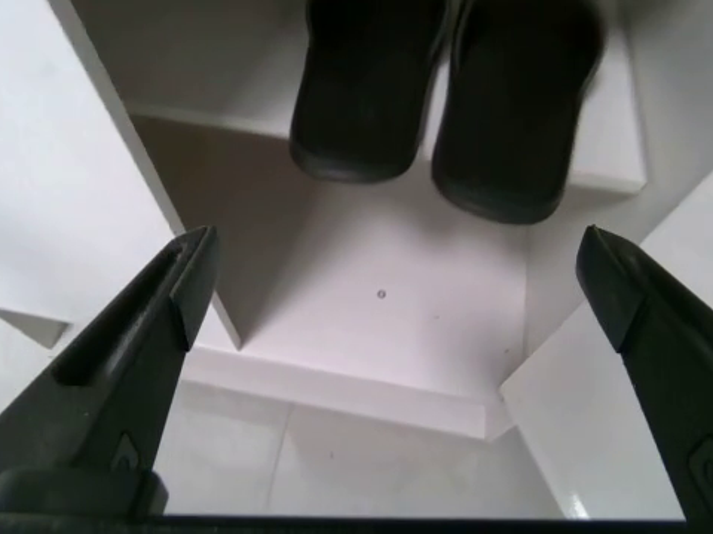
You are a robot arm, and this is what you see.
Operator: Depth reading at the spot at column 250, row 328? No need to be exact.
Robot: 19 inches
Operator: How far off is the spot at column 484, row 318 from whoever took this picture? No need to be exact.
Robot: 18 inches
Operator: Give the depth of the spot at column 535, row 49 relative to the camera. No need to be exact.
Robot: 11 inches
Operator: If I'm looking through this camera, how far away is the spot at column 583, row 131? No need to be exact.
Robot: 11 inches
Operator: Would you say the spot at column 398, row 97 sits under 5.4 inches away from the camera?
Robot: No
